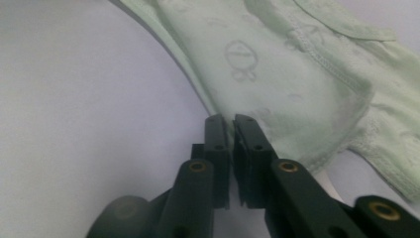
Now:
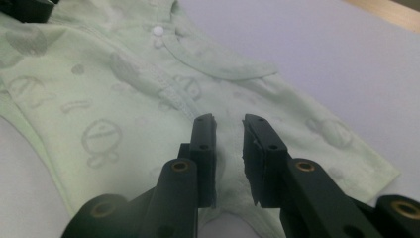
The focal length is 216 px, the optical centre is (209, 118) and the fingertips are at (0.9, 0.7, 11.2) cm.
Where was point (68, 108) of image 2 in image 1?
[211, 22]
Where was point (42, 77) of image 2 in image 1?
out of view
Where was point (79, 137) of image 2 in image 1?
[222, 50]
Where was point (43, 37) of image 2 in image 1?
out of view
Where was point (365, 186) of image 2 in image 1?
out of view
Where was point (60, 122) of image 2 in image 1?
[207, 31]
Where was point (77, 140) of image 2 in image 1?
[221, 52]
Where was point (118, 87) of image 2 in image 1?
[248, 18]
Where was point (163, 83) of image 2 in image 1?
[294, 24]
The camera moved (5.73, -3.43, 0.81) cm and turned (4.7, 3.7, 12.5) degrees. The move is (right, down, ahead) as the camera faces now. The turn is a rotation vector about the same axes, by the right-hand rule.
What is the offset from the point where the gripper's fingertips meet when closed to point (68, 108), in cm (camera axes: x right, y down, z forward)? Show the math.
Same point in image 1: (211, 22)
Lens distortion: small
Corrected for the turn = (211, 22) rotated by (-4.7, -3.7, -12.5) degrees = (179, 45)
Shift in x = 179 - 68 = 111 px
Pixels from centre = 179 - 209 = -30 px
Depth = (focal length * move right - pixels from centre * move ahead) / shift = (216 * 5.73 - (-30) * 0.81) / 111 = (1237.68 - (-24.3)) / 111 = 1261.98 / 111 = 11.4 cm
Right of the camera = (x - centre x) * depth / focal length = (68 - 209) * 11.4 / 216 = -7.4 cm
Down from the camera = (y - centre y) * depth / focal length = (108 - 118) * 11.4 / 216 = -0.5 cm
Offset = (right, down, depth) - fingertips = (-7.4, -0.5, 11.4) - (0.9, 0.7, 11.2) = (-8.3, -1.2, 0.2) cm
Between the fingers? no
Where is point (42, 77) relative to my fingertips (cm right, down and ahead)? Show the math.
Same point in image 1: out of view, so can't triangulate
Depth ~ 12.7 cm
Right of the camera ~ -10.0 cm
Down from the camera ~ -2.4 cm
Offset = (right, down, depth) - fingertips = (-10.0, -2.4, 12.7) - (0.9, 0.7, 11.2) = (-10.9, -3.1, 1.5) cm
Between the fingers? no
